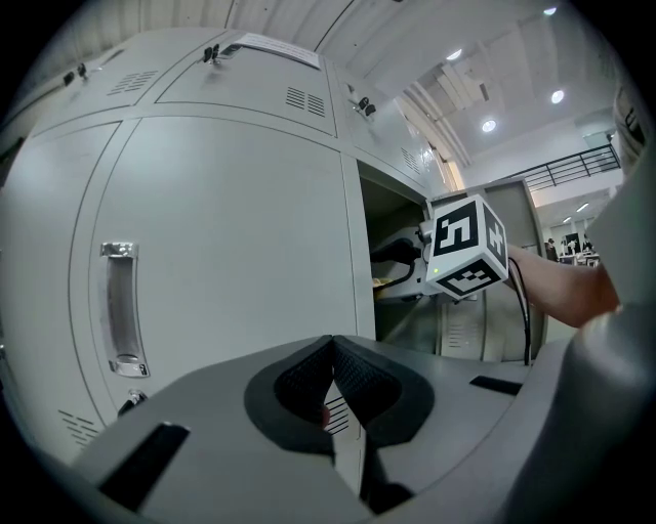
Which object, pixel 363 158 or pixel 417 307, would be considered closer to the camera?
pixel 363 158

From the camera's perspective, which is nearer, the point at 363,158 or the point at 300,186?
the point at 300,186

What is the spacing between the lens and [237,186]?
0.119 meters

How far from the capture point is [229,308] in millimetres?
106

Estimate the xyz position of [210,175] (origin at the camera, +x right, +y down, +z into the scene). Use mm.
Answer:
(-105, -76, 107)

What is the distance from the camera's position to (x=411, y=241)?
0.219 meters

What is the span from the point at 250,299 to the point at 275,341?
42mm

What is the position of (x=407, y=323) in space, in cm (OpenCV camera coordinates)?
(24.0, 19.4, 42.9)

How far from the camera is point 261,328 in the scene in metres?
0.117

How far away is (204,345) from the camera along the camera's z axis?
0.090 meters

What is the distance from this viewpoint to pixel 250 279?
118 millimetres

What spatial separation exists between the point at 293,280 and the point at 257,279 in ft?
0.104

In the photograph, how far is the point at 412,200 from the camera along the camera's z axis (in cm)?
33.0

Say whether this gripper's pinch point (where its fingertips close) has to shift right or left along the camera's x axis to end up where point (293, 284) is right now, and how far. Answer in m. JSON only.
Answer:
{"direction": "left", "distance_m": 0.041}

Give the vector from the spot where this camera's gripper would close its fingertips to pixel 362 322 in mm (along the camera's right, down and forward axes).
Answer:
(31, 20, 63)

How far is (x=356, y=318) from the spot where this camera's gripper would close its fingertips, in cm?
6.5

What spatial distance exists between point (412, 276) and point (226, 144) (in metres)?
0.268

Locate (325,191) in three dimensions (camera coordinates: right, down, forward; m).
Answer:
(-0.005, -0.081, 0.170)

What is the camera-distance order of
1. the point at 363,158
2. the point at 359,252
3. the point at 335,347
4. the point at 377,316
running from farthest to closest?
1. the point at 377,316
2. the point at 363,158
3. the point at 359,252
4. the point at 335,347

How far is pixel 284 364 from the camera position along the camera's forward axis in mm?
68

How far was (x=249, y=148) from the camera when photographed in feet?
0.418

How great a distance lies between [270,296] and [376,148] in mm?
308

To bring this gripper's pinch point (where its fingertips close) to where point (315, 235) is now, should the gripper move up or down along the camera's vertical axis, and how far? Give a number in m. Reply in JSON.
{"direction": "up", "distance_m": 0.079}

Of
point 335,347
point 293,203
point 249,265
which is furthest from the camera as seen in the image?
point 293,203

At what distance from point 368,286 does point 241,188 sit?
17.2 centimetres

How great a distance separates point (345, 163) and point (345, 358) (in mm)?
228
